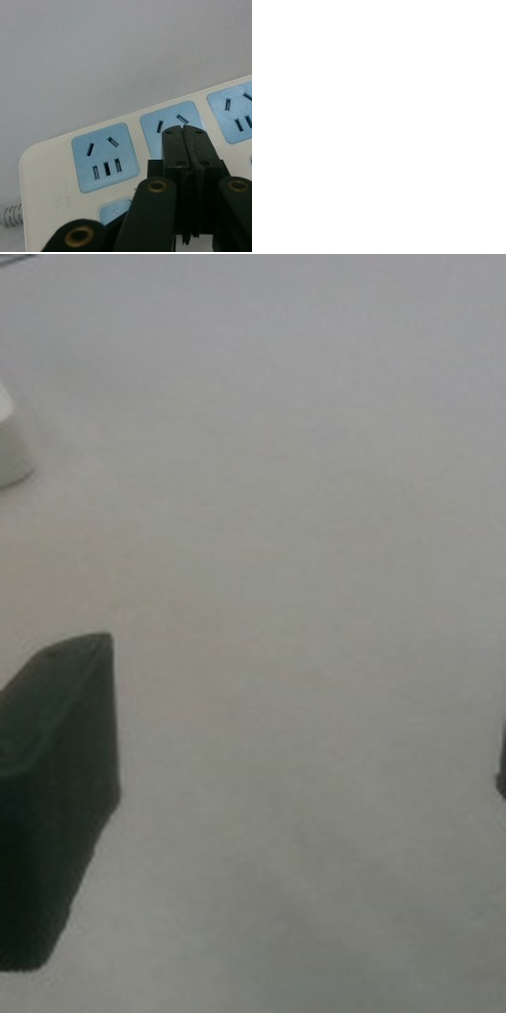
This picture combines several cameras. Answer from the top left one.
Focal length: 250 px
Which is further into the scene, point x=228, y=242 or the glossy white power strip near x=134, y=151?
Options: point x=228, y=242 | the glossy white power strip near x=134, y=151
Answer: the glossy white power strip near x=134, y=151
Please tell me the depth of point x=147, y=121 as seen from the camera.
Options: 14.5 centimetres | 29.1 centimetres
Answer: 14.5 centimetres
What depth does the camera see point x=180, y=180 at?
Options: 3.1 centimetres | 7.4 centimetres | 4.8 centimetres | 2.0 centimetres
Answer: 7.4 centimetres
